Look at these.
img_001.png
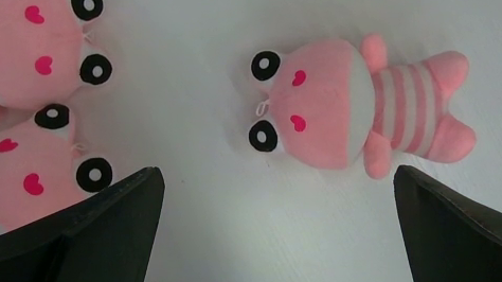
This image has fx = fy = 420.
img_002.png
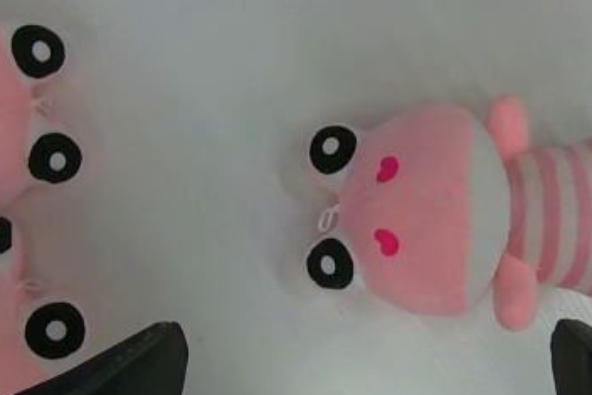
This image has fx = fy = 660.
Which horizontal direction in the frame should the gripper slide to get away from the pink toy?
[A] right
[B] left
B

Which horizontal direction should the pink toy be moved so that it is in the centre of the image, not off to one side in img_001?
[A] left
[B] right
A

